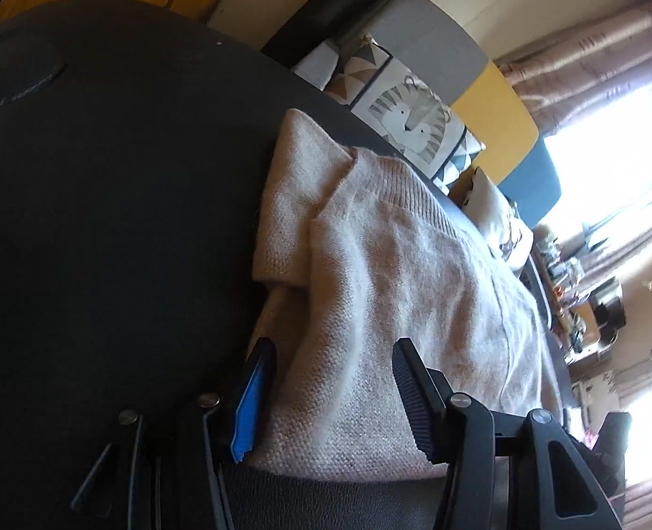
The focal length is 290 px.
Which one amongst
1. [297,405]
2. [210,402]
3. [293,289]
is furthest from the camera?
[293,289]

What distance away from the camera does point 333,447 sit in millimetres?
98

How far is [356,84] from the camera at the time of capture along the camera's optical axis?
64.0 centimetres

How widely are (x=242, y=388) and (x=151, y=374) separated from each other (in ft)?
0.140

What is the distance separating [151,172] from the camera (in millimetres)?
134

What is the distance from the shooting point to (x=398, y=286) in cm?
17.4

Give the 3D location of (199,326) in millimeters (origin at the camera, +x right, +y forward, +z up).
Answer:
(-55, 115, -27)

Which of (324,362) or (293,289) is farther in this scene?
(293,289)

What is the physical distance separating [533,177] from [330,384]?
1.260 m

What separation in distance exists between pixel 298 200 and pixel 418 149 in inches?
27.60

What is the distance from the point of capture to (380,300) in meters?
0.160

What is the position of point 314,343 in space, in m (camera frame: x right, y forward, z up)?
(-0.005, 0.116, -0.032)

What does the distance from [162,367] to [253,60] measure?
33.6cm

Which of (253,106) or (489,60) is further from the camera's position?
(489,60)

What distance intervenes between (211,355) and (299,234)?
78mm

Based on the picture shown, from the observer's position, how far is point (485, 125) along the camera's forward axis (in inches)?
31.44

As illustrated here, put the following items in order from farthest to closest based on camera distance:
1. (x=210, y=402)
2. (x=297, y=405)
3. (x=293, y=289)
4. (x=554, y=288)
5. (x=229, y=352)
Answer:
(x=554, y=288)
(x=293, y=289)
(x=229, y=352)
(x=297, y=405)
(x=210, y=402)

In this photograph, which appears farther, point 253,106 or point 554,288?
point 554,288

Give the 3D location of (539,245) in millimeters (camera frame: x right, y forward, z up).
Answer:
(1282, 1386, 129)

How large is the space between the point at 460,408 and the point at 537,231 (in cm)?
182.9

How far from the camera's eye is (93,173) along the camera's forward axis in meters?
0.111

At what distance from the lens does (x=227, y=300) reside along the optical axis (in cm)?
13.0

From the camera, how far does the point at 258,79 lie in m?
0.255
